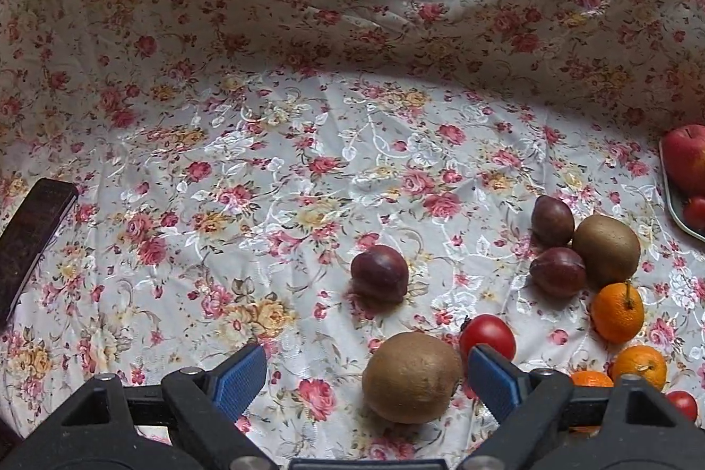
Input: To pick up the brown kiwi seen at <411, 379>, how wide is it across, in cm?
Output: Just about 4.8cm.
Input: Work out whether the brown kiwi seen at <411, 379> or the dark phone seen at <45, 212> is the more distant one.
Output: The farther one is the dark phone.
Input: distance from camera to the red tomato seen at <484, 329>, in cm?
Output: 22.7cm, roughly.
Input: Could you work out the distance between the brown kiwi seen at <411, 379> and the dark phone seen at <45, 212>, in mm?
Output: Estimated: 365mm.
